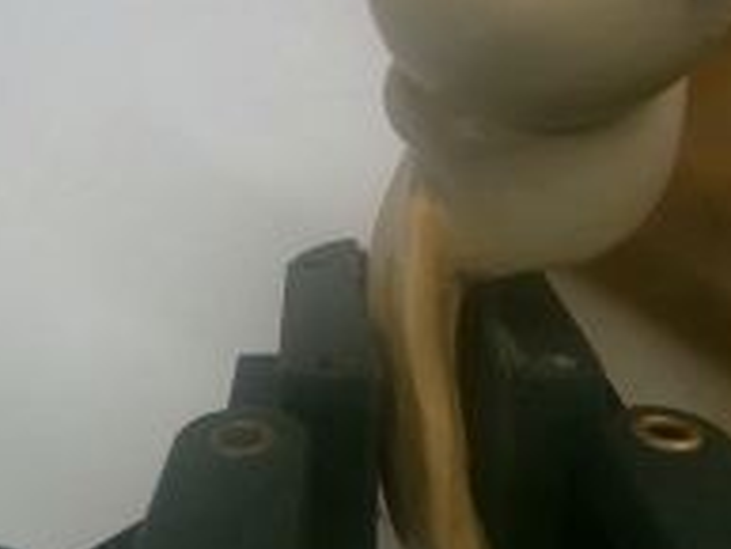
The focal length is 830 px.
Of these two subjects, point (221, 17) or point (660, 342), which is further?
point (221, 17)

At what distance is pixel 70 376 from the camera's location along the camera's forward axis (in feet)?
0.472

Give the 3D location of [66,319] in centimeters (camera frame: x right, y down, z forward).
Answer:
(-5.4, 0.8, 14.7)

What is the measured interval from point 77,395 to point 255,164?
5.4 centimetres

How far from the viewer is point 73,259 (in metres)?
0.151

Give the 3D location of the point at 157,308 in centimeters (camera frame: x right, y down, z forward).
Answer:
(-3.8, 0.6, 14.8)

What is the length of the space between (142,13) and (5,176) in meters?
0.043

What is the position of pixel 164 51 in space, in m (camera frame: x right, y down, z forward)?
(-0.040, -0.044, 0.166)

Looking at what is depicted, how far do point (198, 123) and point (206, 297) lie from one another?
0.036 metres

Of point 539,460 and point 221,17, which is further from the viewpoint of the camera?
point 221,17

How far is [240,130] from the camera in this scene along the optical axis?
16.0cm

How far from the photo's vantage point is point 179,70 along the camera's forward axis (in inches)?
6.46

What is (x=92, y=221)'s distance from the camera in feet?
0.504

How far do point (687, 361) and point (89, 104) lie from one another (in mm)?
119

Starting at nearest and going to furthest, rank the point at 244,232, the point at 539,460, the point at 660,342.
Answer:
the point at 539,460 < the point at 660,342 < the point at 244,232

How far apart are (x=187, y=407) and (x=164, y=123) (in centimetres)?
5.6

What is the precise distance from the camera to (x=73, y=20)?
168 millimetres

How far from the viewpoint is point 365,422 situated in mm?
77

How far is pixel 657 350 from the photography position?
0.132 meters

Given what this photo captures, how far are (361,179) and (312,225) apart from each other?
13mm

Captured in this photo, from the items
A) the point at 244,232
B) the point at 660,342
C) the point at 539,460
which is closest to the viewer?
the point at 539,460

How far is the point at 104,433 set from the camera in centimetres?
14.1

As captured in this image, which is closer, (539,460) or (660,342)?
(539,460)
